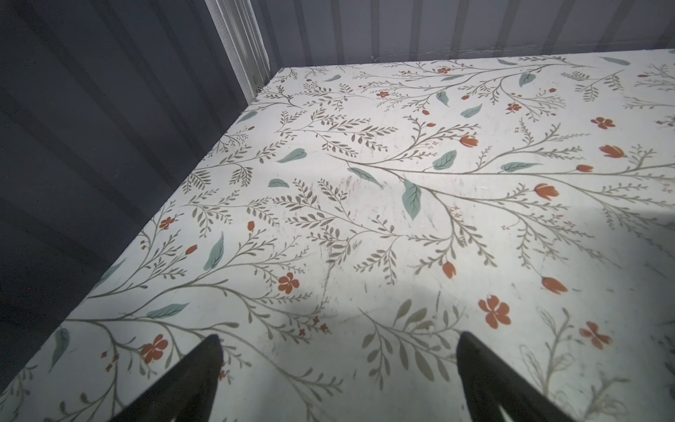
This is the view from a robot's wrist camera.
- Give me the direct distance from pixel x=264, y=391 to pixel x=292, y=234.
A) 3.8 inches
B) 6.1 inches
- A)
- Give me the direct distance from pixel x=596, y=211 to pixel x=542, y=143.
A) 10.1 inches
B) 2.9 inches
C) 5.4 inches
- B)
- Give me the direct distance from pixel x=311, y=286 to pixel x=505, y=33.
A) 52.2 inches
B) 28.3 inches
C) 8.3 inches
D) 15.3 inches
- D)
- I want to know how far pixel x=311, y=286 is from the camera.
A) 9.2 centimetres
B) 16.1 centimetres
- B)
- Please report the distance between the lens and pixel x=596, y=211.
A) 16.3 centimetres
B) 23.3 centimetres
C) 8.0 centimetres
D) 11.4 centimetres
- A)
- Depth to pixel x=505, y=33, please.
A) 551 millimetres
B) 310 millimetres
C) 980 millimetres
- B)
